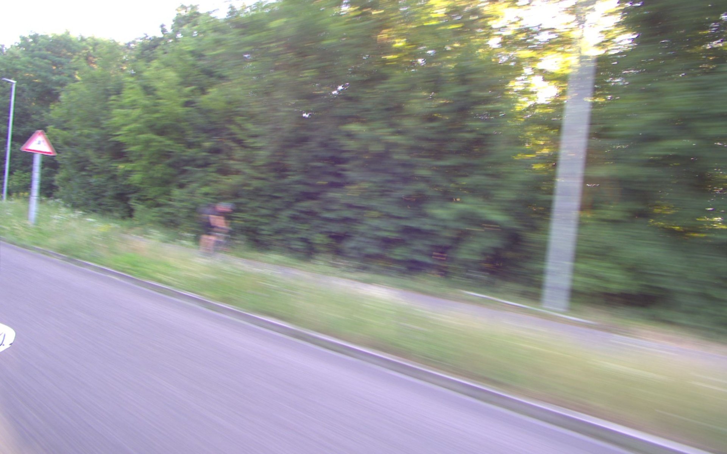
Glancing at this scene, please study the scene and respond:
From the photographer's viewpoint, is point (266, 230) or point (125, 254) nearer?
point (125, 254)

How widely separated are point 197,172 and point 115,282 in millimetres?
9304

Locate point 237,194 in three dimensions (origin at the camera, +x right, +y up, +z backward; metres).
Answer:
(-4.78, 1.56, -14.03)

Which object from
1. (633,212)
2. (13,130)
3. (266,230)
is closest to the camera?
(633,212)

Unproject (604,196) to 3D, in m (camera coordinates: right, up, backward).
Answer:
(5.76, 0.93, -8.97)

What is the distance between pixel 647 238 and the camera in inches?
324

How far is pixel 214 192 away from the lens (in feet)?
45.8

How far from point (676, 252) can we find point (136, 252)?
512 inches

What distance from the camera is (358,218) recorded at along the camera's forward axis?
37.4 feet

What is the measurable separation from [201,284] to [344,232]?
19.5ft

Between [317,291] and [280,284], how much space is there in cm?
151

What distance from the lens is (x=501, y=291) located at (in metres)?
9.70

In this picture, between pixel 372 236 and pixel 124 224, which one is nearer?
pixel 372 236

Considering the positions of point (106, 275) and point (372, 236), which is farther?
point (372, 236)

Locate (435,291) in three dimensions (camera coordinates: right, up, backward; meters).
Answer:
(1.77, -1.30, -9.39)

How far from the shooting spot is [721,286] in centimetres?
780

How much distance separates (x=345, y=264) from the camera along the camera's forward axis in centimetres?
1225

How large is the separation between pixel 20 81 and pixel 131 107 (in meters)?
21.6

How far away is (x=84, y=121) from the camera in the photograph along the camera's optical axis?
19217mm

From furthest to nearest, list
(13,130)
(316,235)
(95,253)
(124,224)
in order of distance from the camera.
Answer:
1. (13,130)
2. (124,224)
3. (316,235)
4. (95,253)

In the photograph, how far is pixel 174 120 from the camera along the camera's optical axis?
1614 cm

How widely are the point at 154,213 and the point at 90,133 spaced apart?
15.8ft

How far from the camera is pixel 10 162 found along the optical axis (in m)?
27.2
